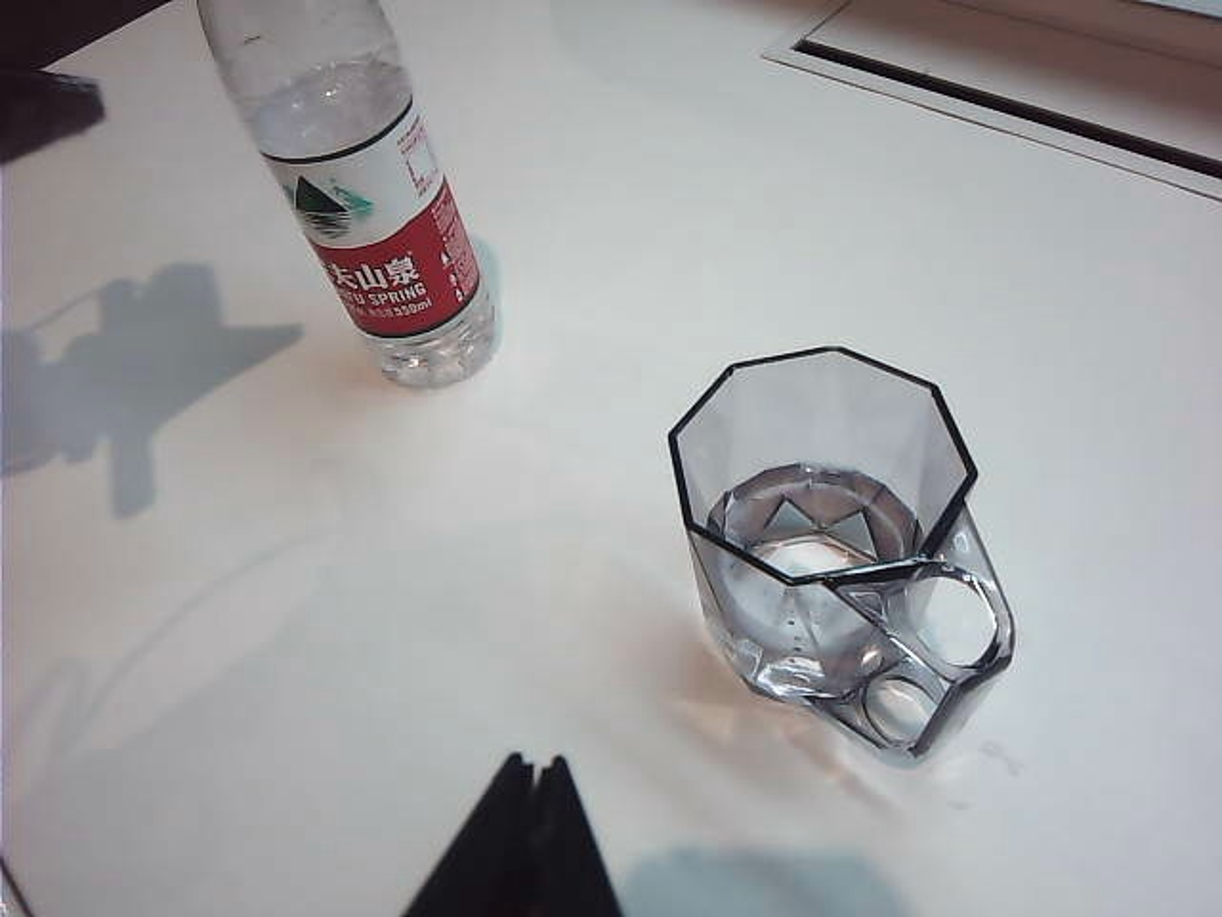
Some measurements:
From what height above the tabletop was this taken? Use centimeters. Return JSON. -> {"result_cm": 29.3}
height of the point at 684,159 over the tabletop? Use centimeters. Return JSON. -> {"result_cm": 0.0}
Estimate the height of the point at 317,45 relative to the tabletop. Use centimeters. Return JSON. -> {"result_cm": 16.9}
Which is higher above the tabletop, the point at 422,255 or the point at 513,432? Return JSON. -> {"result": "point at 422,255"}
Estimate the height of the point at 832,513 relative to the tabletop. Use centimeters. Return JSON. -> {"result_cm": 3.0}
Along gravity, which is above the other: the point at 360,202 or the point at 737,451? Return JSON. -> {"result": "point at 360,202"}
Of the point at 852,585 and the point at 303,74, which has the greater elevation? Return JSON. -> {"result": "point at 303,74"}
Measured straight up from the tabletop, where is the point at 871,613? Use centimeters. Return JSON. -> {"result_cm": 8.8}
